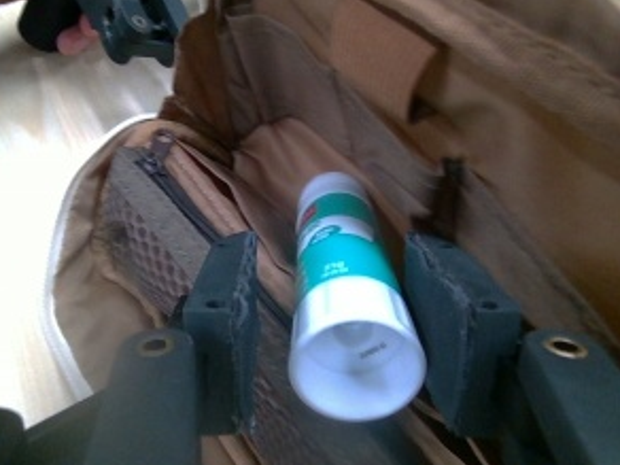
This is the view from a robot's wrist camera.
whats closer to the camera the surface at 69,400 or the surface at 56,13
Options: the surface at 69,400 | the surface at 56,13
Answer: the surface at 69,400
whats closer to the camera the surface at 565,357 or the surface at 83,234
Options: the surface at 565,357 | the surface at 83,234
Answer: the surface at 565,357
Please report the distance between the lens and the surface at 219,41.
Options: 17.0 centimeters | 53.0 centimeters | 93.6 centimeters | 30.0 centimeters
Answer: 17.0 centimeters
